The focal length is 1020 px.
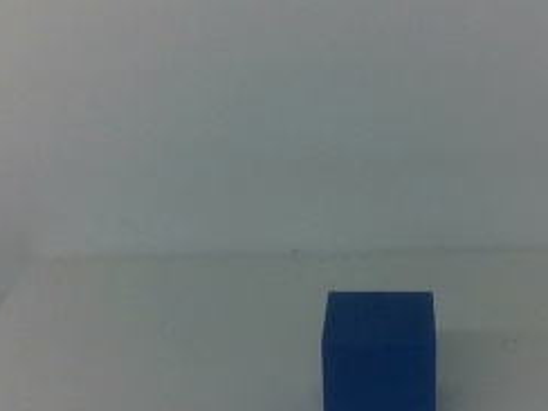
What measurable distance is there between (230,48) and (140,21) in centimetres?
5.3

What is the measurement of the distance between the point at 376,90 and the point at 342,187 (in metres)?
0.06

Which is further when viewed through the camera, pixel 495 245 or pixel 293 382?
pixel 495 245

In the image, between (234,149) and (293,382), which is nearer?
(293,382)

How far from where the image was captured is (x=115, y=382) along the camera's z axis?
50.6cm

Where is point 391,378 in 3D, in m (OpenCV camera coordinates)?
(0.051, 0.075, 0.435)

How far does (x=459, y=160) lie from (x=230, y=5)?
16.2 cm

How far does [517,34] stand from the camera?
575 millimetres

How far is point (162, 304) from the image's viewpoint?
0.58m

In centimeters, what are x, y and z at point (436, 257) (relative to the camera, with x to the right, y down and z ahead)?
(10.0, 3.2, 62.2)

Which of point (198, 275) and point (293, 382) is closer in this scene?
point (293, 382)

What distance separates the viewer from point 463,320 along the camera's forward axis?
549mm

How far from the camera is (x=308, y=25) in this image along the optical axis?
58.1 centimetres

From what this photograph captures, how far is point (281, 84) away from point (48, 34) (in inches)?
5.37

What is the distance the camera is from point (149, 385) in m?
0.50

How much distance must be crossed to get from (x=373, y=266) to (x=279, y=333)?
0.10 meters

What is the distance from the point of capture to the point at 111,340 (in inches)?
21.62

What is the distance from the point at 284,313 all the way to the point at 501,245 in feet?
0.50

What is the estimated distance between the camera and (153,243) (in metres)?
0.64

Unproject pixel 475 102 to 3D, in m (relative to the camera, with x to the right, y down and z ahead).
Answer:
(0.117, -0.060, 0.592)

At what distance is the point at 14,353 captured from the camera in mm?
540
